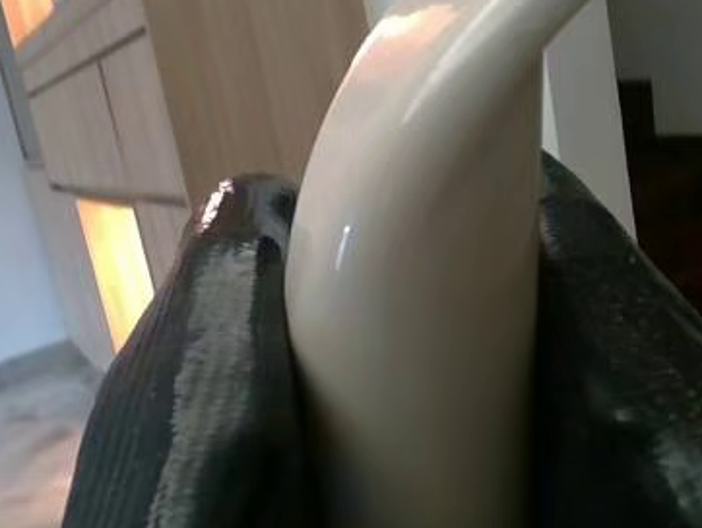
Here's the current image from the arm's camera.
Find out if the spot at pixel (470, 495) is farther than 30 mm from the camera yes
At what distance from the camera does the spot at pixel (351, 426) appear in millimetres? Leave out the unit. 64
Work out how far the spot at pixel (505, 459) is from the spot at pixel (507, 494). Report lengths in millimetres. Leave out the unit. 3
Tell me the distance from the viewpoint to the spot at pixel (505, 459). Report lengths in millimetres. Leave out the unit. 66
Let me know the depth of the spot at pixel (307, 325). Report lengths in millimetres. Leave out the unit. 63
